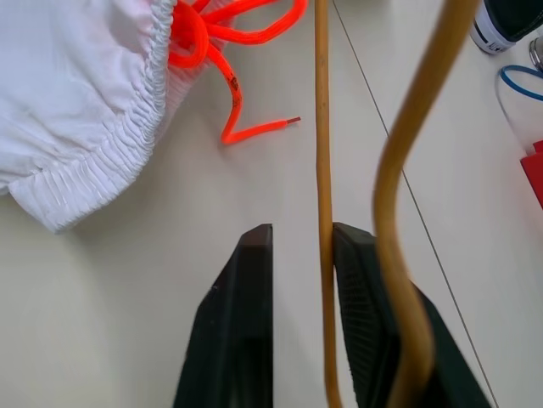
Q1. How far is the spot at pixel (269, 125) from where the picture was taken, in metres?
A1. It's about 0.203 metres away.

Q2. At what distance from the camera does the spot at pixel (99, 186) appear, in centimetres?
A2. 11.7 centimetres, roughly.

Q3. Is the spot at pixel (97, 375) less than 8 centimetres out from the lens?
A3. no

